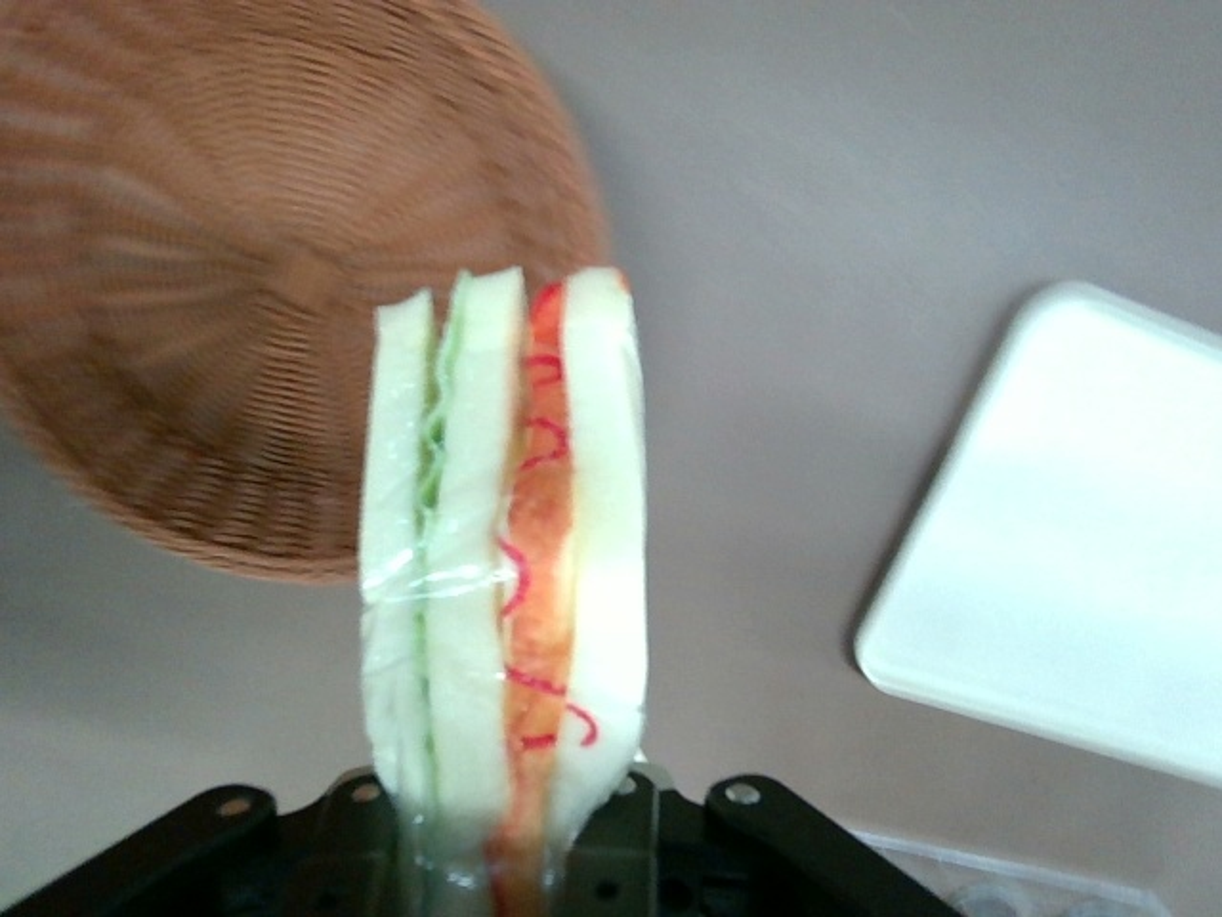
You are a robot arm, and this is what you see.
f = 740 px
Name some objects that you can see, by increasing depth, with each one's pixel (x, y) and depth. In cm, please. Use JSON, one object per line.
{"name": "brown wicker basket", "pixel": [207, 207], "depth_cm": 35.9}
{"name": "white tray", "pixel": [1058, 575], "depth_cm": 46.4}

